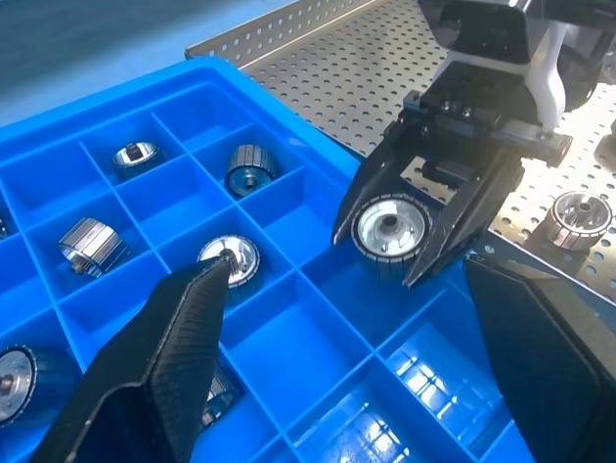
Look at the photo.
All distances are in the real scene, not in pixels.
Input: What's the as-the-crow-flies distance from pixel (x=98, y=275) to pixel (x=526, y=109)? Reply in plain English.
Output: That's roughly 23.3 centimetres.
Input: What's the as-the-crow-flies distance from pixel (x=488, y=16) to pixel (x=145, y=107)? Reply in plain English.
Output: That's roughly 22.4 centimetres.
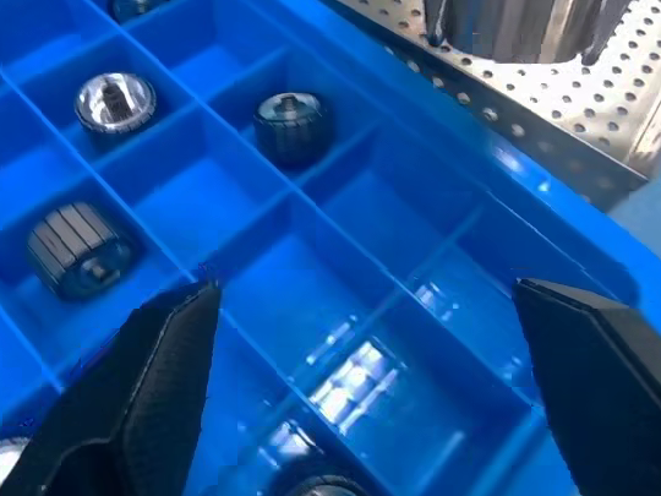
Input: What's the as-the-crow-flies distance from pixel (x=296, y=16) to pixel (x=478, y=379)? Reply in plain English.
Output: That's roughly 16.0 centimetres.
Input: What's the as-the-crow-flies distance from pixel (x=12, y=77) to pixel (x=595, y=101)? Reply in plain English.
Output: That's roughly 31.6 centimetres.
